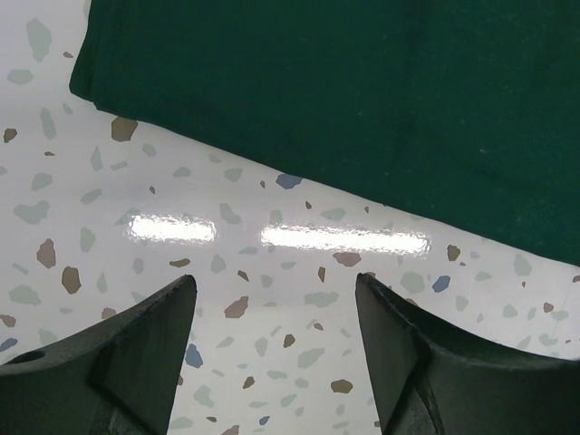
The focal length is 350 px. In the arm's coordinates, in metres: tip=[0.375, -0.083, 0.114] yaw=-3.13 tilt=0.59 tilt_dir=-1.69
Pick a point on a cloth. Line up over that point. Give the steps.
Cloth: pixel (433, 109)
Where the gripper would land: (269, 218)
Error right in the picture ≈ 0.107 m
Error up in the picture ≈ 0.074 m
Picture right, in the arm's axes = (cos(yaw), sin(yaw)) = (cos(-3.13), sin(-3.13)) = (-1.000, -0.012)
Picture up, in the arm's axes = (-sin(yaw), cos(yaw)) = (0.012, -1.000)
Move = error right × picture right + error up × picture up = 0.107 × (-1.000, -0.012) + 0.074 × (0.012, -1.000) = (-0.106, -0.075) m
Target = tip + move = (0.375, -0.083) + (-0.106, -0.075) = (0.269, -0.158) m
Distance to move = √((-0.106)² + (-0.075)²) = 0.130 m
Lined up before the move (within 0.02 m)? 0.130 ≥ 0.02, so no
